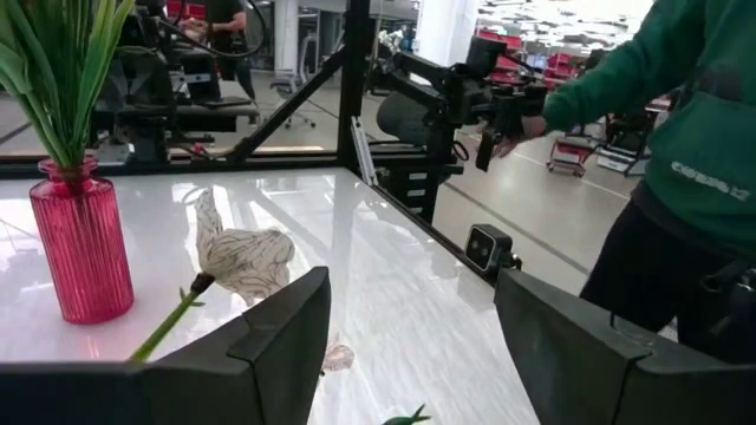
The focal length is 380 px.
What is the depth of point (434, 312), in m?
0.394
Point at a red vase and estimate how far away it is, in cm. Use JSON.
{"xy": [75, 204], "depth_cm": 29.0}
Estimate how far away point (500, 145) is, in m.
0.615
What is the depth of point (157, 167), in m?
0.663
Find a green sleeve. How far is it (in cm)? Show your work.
Location: (650, 65)
Opposite edges: (614, 49), (655, 96)
Size in the image = √((655 − 614)² + (96 − 49)²) = 62 px
True size ≈ 9.6 cm
Depth = focal length × true size ÷ size in the image = 380 × 9.6 ÷ 62 = 58.8 cm
